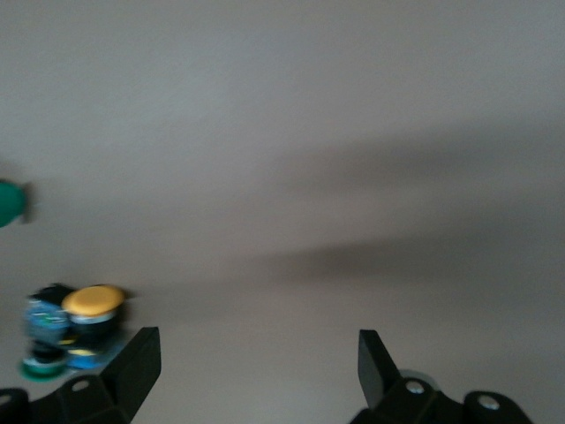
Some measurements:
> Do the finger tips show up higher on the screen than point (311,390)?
yes
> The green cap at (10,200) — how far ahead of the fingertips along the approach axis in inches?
4.5 inches
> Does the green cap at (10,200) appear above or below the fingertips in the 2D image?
above
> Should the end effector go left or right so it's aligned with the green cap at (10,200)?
left
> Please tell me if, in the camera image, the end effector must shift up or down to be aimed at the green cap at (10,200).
up
